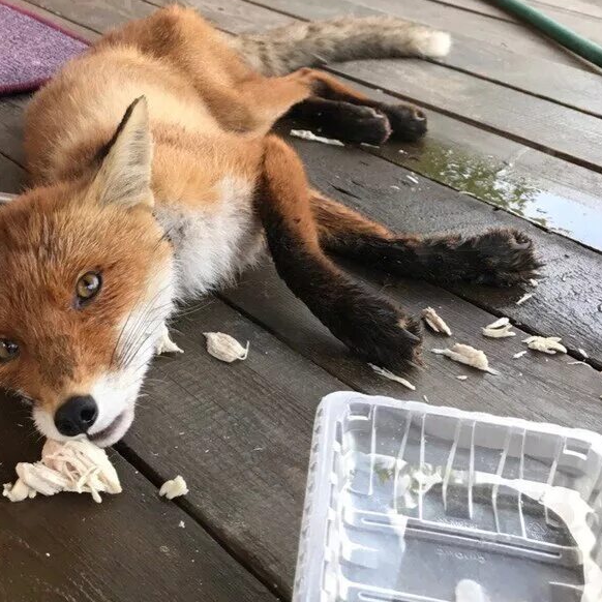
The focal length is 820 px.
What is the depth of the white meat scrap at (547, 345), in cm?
49.9
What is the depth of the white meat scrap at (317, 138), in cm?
78.2
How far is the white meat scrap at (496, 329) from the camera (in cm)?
51.6
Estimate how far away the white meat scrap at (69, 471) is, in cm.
41.1
